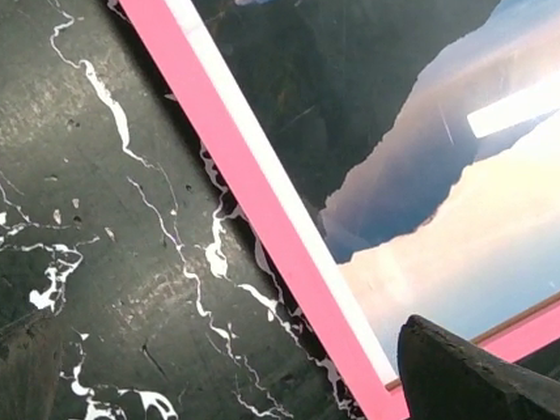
Would you say the surface at 395,329 is behind the surface at 244,0, depth-wise, from the camera's view? Answer yes or no.
yes
How far away from the viewer does the surface at 59,122 sit?
11.2 inches
Has the surface at 397,291 got more than 20 inches of space between it and the camera? Answer yes or no.
no
I'd like to know the distance between the surface at 244,0 and the surface at 397,291.
7.4 inches
